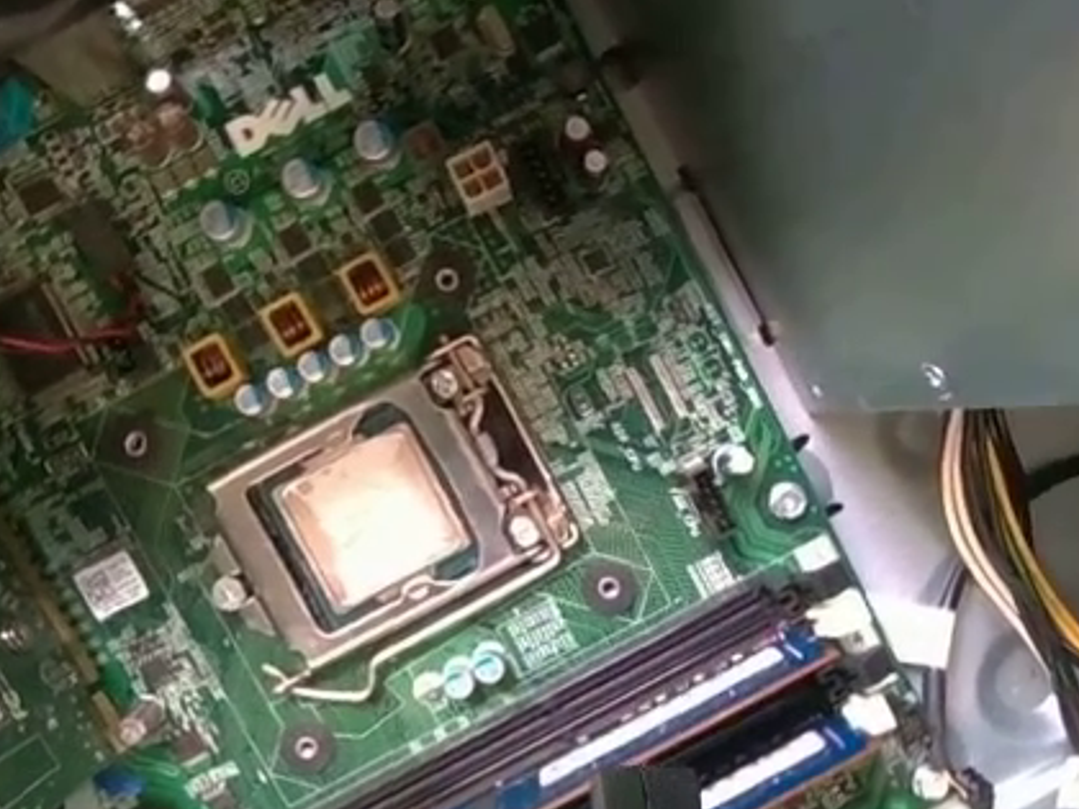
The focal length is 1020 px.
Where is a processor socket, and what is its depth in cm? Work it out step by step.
Position in the image: (378, 527)
Endpoints: (257, 608), (536, 444)
Size in pixels = sqrt((536 - 257)^2 + (608 - 444)^2) = 324 px
Real size: about 6.9 cm
Distance = focal length * real size / size in pixels = 1020 * 6.9 / 324 = 21.7 cm
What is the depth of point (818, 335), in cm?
19.9
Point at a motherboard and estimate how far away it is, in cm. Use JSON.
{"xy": [268, 476], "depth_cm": 21.4}
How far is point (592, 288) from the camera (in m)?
0.219
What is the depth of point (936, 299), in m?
0.144
